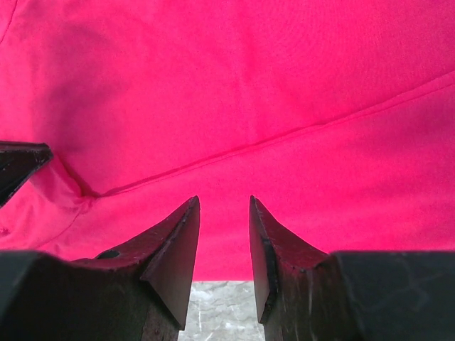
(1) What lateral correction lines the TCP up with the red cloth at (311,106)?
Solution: Measured left/right from the fingertips, the red cloth sits 0.062 meters to the right.
